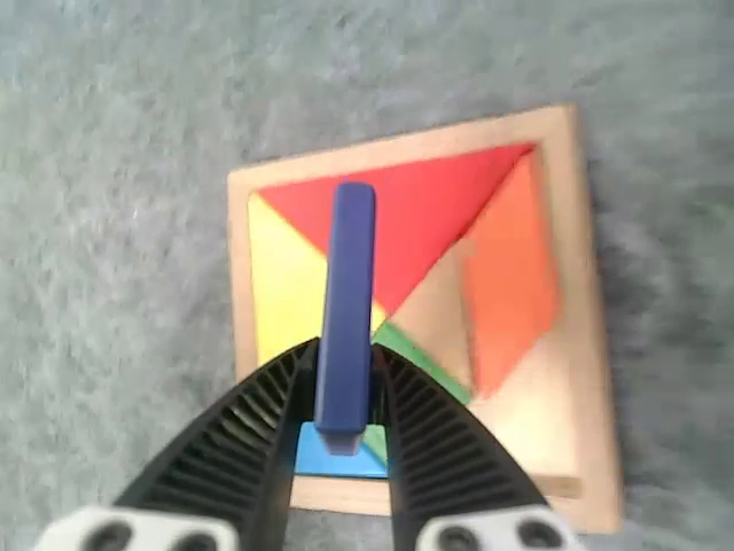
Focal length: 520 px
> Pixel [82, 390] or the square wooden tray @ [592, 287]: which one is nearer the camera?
The square wooden tray @ [592, 287]
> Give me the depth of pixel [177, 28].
22.7 cm
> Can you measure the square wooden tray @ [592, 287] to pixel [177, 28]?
19.8 cm
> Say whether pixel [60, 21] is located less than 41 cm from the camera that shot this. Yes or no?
Yes
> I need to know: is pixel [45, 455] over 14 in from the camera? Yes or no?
No
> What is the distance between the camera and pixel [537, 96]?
16.2 cm
